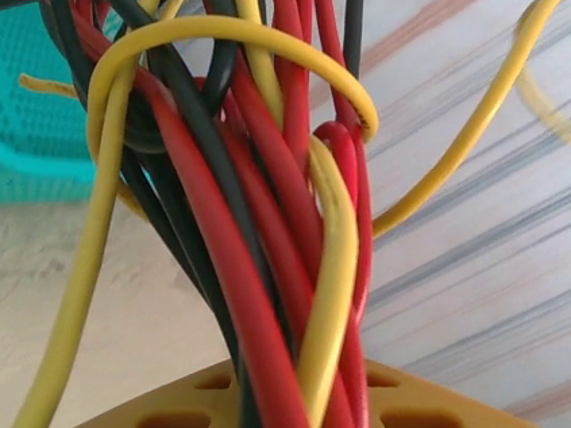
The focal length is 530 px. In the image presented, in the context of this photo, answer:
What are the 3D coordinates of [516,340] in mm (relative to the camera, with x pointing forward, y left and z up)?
(714, -312, -171)

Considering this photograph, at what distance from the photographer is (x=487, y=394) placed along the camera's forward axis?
737 millimetres

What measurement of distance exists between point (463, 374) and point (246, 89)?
2.478 ft

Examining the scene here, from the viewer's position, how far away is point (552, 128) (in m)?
0.664

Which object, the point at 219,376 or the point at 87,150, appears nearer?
the point at 219,376

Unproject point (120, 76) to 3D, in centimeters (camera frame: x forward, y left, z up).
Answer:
(8.0, 2.5, 2.1)

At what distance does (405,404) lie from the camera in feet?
0.241

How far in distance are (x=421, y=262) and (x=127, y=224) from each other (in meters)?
0.421

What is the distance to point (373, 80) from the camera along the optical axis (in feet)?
2.423

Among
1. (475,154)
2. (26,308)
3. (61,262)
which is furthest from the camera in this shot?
(475,154)

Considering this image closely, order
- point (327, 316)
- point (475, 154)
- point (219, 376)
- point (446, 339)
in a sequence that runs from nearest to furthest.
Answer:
point (327, 316) → point (219, 376) → point (475, 154) → point (446, 339)

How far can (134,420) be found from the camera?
2.82 inches

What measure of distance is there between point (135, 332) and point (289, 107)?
41.2cm

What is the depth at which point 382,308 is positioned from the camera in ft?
2.544

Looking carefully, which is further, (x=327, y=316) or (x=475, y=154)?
(x=475, y=154)

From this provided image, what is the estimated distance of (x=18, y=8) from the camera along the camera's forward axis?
53.2 centimetres

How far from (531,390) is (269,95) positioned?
765mm

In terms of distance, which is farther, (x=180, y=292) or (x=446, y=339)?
(x=446, y=339)

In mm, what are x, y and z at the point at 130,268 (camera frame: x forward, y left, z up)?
(487, 142, -49)

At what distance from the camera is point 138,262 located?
0.500 m

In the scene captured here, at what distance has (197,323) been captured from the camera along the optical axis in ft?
1.727

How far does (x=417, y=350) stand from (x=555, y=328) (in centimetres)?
18.5

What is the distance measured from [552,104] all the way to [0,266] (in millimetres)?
640
